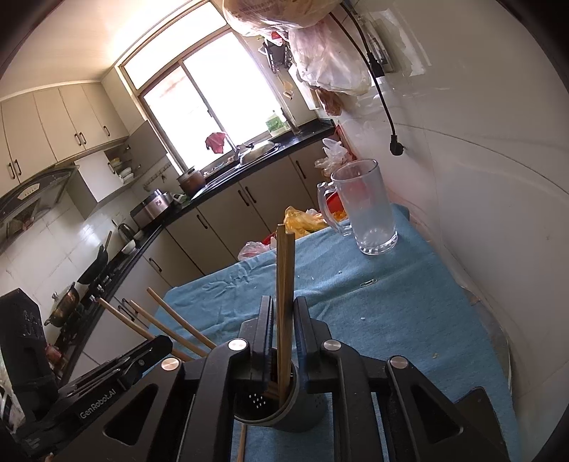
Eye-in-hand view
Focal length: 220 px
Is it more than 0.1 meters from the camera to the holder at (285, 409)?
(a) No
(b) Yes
b
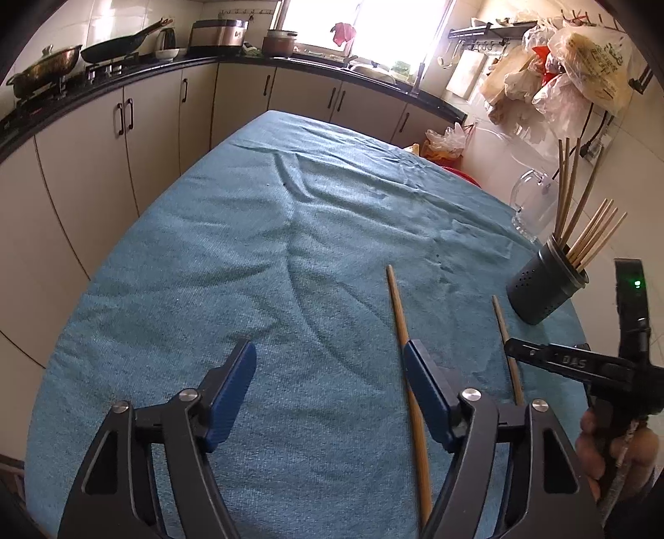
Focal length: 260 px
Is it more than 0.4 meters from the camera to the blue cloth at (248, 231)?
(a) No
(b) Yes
a
